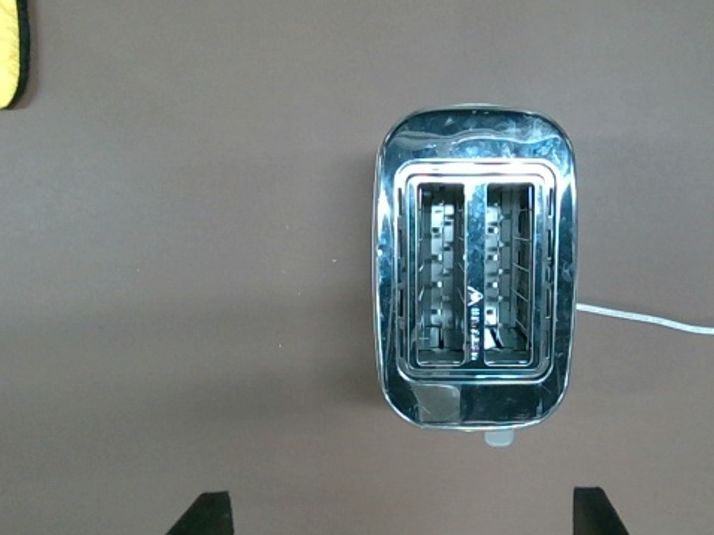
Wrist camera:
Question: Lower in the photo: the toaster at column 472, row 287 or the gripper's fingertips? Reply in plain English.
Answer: The gripper's fingertips are lower in the photo.

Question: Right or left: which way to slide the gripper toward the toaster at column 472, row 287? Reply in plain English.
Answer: Right, I think.

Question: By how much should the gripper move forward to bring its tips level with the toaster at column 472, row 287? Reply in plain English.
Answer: 11.0 inches from the fingertips.

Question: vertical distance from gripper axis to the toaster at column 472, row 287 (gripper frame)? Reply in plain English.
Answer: 1.1 inches up relative to the gripper axis.

